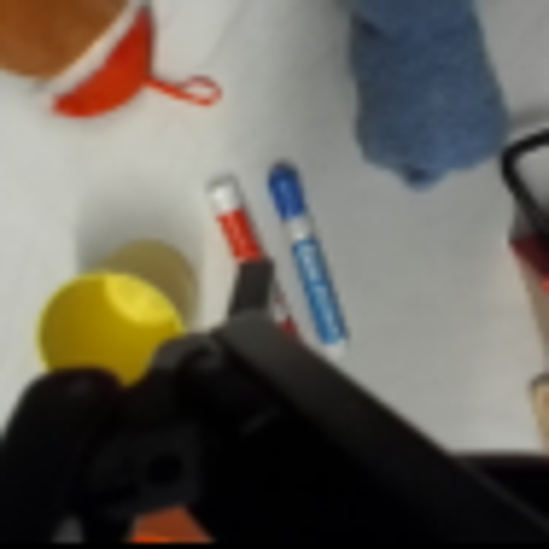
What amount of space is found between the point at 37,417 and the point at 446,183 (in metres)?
0.365

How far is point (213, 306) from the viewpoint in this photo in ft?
1.537

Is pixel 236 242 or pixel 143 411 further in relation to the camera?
pixel 236 242

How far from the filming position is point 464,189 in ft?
1.414

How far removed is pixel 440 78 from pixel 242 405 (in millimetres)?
303

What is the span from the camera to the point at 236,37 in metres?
0.406

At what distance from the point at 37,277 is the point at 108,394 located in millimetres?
386

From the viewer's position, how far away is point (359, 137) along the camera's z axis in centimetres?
39.0

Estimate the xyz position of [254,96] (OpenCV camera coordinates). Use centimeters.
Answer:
(-1.2, -10.8, 41.8)

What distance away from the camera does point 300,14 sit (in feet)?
1.308

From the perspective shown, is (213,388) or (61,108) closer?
(213,388)

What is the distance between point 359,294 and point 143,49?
20.3 cm

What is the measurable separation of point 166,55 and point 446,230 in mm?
204

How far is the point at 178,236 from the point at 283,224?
69mm

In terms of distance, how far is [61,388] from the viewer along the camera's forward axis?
0.108 m

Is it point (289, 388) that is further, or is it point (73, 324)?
point (73, 324)

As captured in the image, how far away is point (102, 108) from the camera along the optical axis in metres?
0.401

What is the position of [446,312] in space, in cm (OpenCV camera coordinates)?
(11.3, 2.4, 46.1)

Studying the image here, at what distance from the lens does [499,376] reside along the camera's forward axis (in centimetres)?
47.4

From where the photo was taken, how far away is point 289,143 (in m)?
0.428

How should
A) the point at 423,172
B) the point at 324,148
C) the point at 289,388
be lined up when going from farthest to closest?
the point at 324,148, the point at 423,172, the point at 289,388

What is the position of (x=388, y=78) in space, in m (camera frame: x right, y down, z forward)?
(0.061, -0.105, 0.365)

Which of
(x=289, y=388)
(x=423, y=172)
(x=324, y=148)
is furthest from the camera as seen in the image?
(x=324, y=148)
